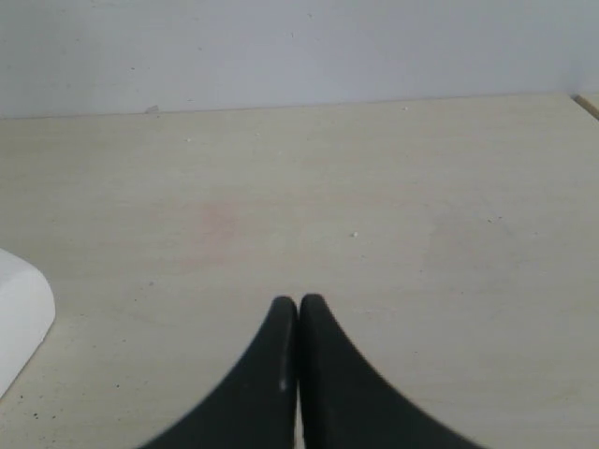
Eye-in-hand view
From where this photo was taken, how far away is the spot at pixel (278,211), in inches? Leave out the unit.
18.2

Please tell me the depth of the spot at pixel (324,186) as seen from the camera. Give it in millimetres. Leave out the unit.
496

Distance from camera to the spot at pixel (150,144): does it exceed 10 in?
Yes

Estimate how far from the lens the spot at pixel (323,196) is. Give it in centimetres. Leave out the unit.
47.9

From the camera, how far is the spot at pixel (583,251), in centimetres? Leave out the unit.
38.8

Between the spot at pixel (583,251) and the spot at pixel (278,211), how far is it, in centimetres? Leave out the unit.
27.0

